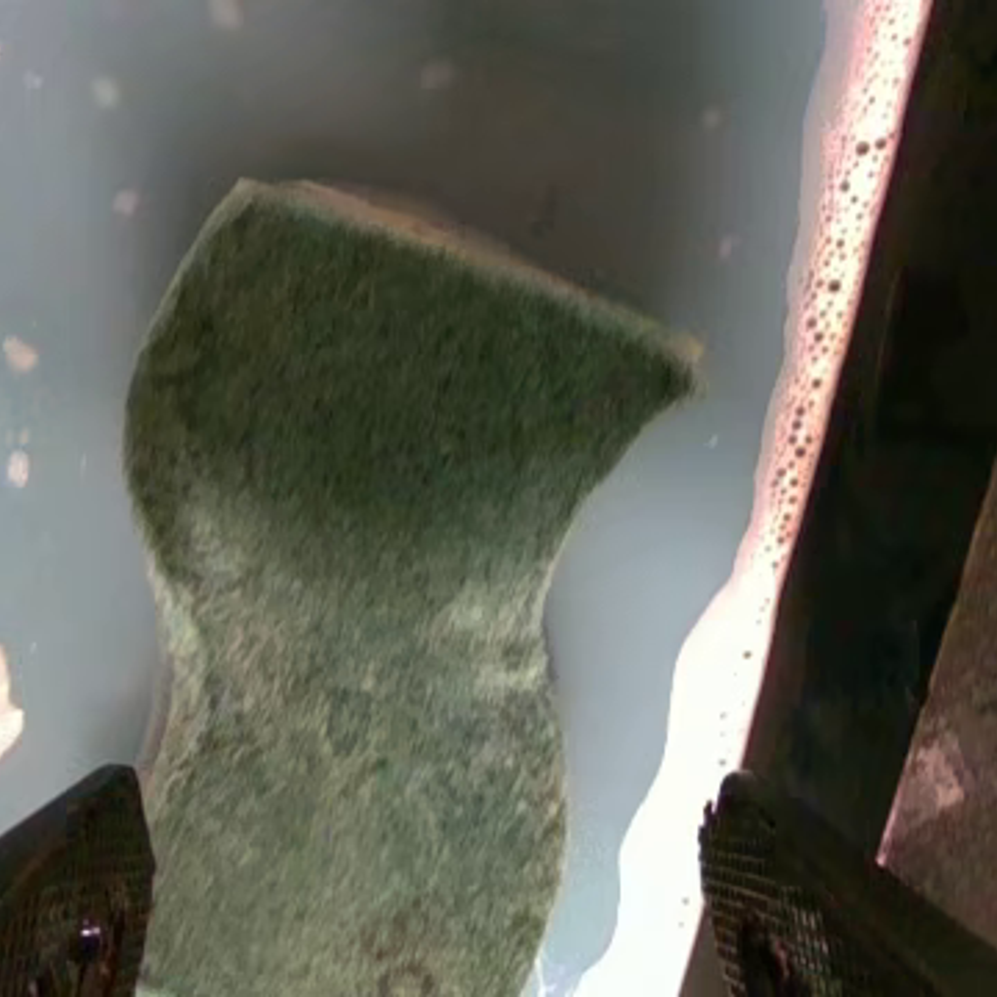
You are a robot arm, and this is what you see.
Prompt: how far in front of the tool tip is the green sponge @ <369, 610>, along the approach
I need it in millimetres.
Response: 40 mm.

